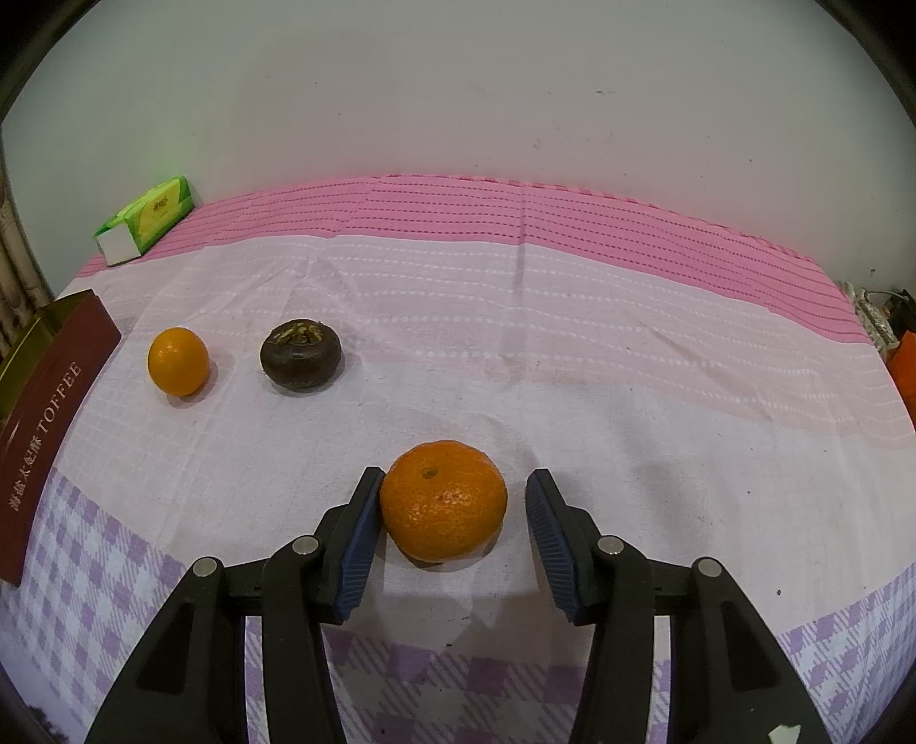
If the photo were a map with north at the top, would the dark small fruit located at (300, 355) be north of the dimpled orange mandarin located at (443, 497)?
Yes
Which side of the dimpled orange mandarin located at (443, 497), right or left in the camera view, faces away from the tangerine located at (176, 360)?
Right
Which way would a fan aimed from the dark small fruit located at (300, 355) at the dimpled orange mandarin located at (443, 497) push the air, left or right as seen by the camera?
Right
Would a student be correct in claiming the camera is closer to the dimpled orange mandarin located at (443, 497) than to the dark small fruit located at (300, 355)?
Yes
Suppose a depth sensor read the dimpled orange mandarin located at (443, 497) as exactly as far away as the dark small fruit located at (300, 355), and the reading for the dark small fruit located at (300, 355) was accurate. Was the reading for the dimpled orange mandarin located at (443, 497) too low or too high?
Too high
